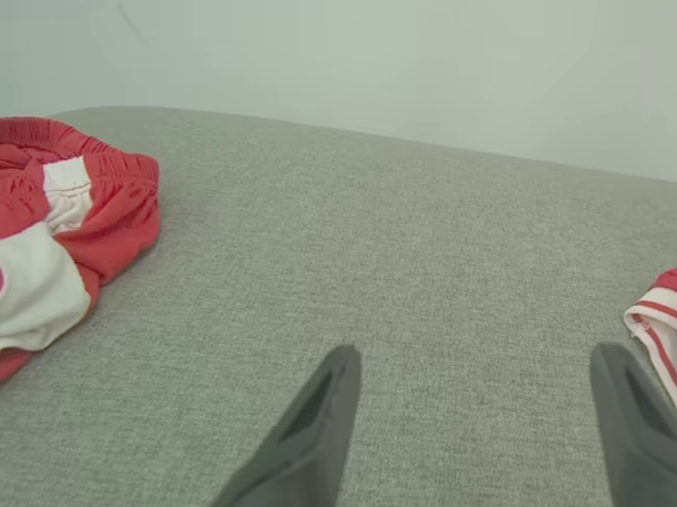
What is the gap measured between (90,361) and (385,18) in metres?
0.441

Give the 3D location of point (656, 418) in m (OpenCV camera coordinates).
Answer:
(0.046, 0.024, 0.074)

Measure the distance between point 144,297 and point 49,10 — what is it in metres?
0.473

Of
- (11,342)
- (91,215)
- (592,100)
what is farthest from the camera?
(592,100)

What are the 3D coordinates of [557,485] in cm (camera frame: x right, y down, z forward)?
(7.1, 7.6, 17.0)

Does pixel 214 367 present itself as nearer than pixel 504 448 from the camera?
No

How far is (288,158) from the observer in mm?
385

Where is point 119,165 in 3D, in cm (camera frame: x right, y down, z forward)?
(-9.6, -3.8, 29.0)

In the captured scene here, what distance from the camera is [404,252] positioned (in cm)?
28.4

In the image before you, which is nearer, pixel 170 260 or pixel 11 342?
pixel 11 342

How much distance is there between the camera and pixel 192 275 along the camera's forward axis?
0.271m

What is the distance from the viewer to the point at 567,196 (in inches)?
13.97

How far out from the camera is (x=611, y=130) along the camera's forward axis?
557 millimetres

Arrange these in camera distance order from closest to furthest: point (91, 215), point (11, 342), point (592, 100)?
1. point (11, 342)
2. point (91, 215)
3. point (592, 100)

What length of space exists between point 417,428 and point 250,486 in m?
0.128

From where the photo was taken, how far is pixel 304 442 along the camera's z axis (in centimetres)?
8.1

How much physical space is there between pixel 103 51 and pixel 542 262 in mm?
514

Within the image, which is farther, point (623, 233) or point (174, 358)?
point (623, 233)

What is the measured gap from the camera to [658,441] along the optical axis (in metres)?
0.069

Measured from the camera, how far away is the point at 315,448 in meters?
0.080

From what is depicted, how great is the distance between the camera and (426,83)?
0.579m

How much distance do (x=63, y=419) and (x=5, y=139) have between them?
20.5cm

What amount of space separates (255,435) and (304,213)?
0.147m
